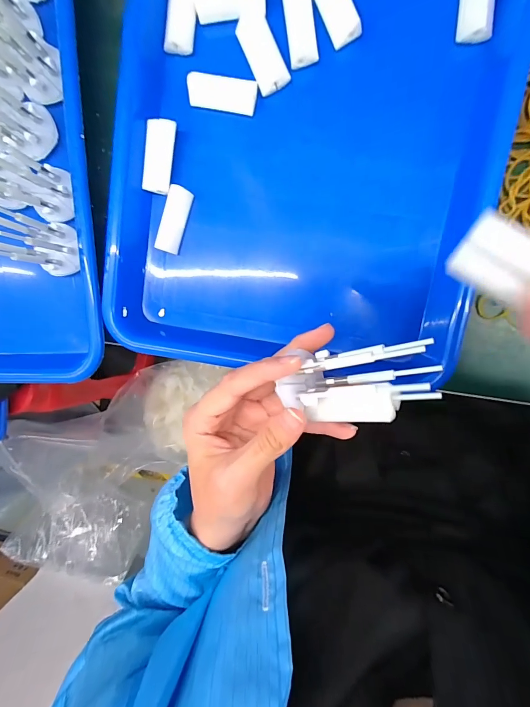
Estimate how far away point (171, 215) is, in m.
0.240
